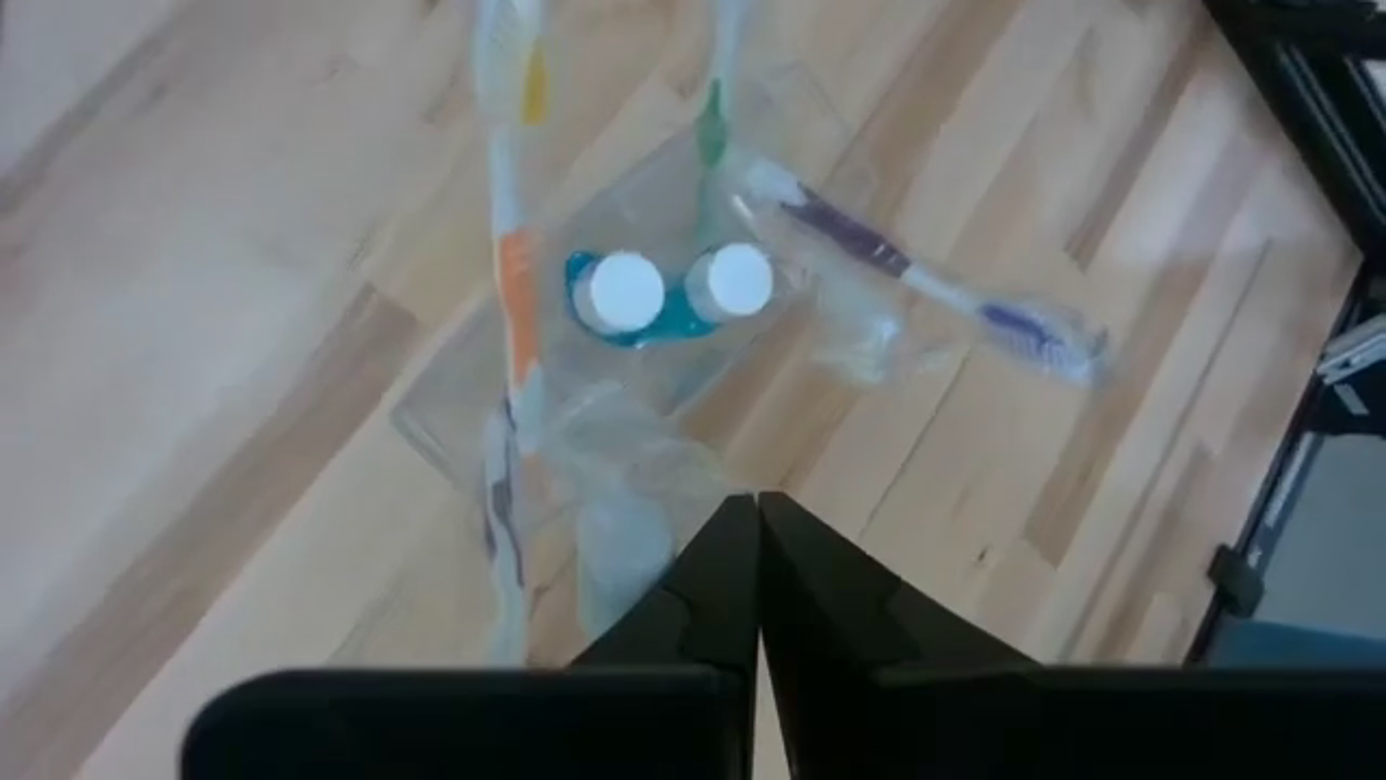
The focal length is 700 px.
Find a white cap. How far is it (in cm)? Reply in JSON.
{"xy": [622, 284], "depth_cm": 20.4}
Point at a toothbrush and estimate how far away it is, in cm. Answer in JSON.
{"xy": [1036, 332], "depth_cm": 18.8}
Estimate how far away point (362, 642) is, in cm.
26.6
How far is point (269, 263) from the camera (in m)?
0.251
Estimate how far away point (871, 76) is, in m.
0.354
